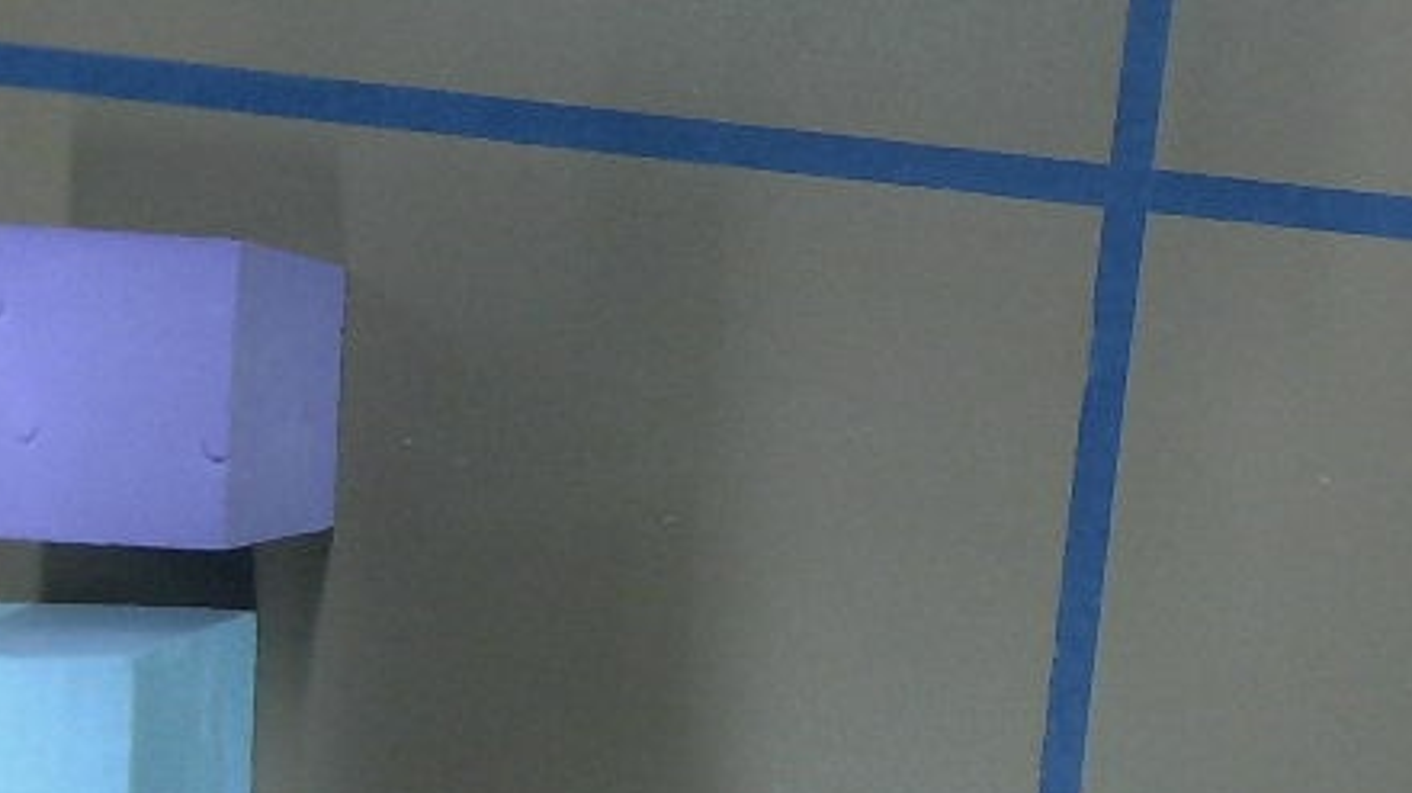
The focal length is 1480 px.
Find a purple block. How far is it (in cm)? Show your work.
Position in the image: (120, 386)
Endpoints: (119, 545), (137, 234)
Span in the image = sqrt((137 - 119)**2 + (545 - 234)**2) = 312 px
True span ~ 6.0 cm
Depth = focal length * true span / span in the image = 1480 * 6.0 / 312 = 28.5 cm
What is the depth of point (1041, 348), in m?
0.351
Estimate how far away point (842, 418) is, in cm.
35.1
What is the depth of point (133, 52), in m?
0.347
